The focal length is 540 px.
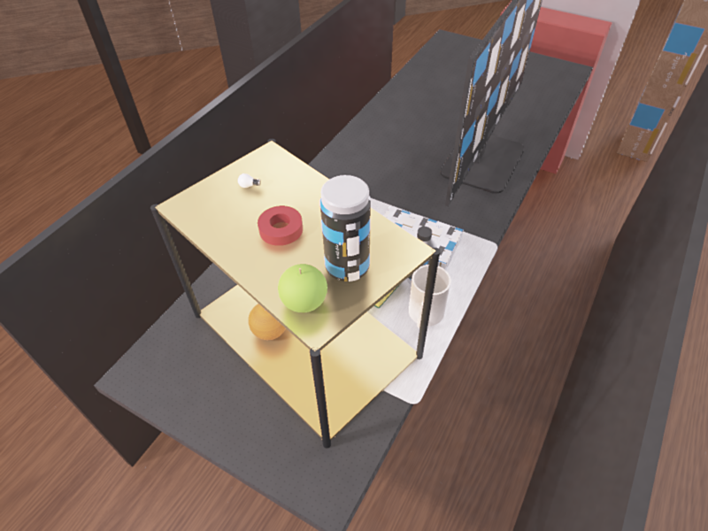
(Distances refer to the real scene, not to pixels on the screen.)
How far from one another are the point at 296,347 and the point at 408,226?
387 mm

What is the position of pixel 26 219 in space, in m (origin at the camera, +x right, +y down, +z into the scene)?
(-1.369, -0.191, 2.241)

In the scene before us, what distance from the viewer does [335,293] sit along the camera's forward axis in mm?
754

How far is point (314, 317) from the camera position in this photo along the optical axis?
2.389 feet

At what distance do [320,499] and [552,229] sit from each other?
5.387 ft

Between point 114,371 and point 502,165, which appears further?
point 502,165

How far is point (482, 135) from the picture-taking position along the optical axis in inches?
49.76

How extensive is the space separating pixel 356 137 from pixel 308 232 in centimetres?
73.1

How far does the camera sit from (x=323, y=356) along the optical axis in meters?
1.029

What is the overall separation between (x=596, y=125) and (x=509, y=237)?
3.071ft

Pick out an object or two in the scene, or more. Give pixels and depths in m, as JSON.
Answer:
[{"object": "jar", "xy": [346, 227], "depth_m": 0.678}, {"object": "bulb", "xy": [248, 180], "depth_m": 0.886}, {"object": "mug", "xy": [437, 297], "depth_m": 1.011}]

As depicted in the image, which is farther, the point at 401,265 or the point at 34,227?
the point at 34,227

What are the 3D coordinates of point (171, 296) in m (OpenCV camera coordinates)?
(-0.485, 0.081, 1.421)

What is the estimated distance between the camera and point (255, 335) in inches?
40.78

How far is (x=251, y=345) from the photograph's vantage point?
3.434 ft

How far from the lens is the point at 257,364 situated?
1020mm

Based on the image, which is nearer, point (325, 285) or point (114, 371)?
point (325, 285)

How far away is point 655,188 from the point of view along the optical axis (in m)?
1.525
